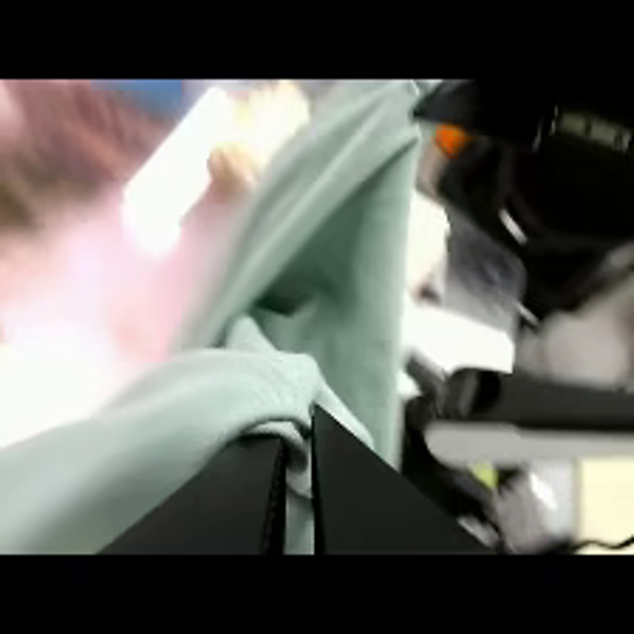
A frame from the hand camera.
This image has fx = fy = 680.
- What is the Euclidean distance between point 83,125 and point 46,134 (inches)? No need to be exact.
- 2 inches
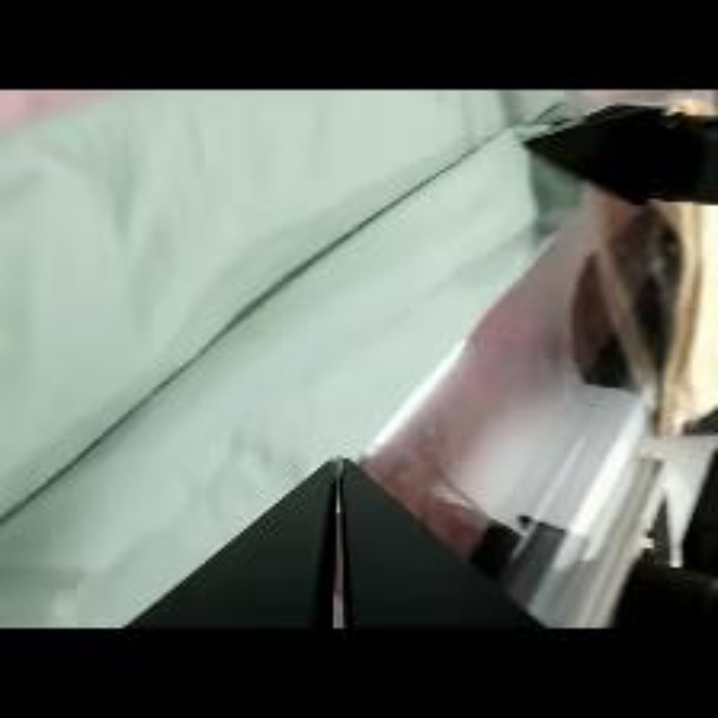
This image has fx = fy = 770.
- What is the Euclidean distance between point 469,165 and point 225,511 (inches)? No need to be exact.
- 11 inches
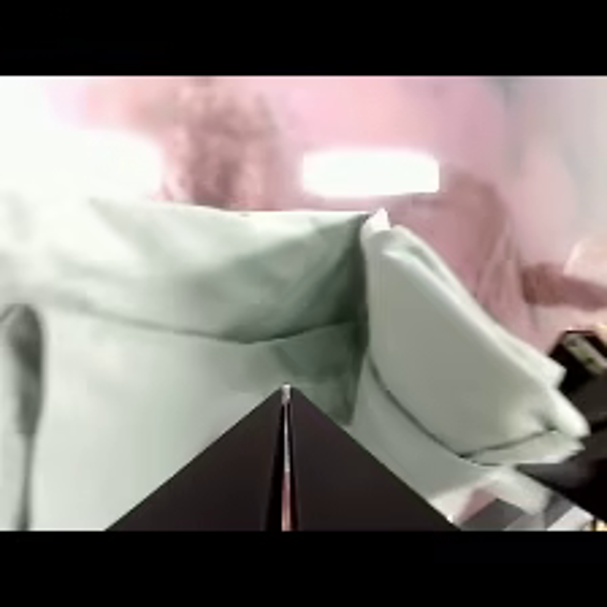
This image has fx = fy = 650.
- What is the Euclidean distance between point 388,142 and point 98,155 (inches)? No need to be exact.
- 11 inches
